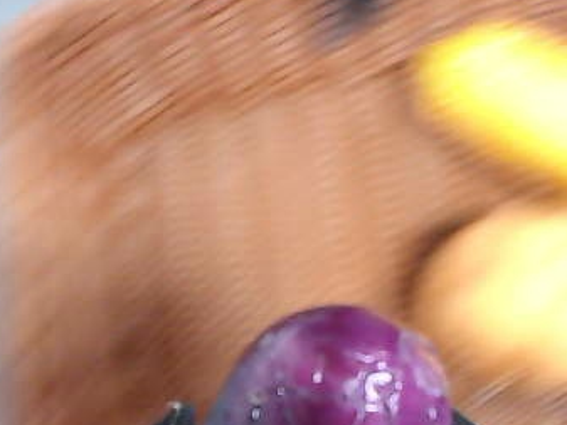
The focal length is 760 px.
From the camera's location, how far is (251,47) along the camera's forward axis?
0.32m

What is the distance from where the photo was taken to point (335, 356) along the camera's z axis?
98mm

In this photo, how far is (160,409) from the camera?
31.1 centimetres

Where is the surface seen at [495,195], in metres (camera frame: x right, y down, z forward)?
(0.088, -0.007, 0.317)

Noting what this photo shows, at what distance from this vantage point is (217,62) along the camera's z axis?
1.039 ft

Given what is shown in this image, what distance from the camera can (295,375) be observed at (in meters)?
0.10

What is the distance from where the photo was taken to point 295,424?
0.10m

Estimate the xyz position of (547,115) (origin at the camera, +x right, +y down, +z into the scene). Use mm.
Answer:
(97, -36, 283)

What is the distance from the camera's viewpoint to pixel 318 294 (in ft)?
1.04

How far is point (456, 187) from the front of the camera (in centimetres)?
32.1

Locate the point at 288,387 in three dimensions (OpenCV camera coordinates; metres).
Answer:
(0.001, 0.023, 0.098)

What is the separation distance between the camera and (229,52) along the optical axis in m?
0.32
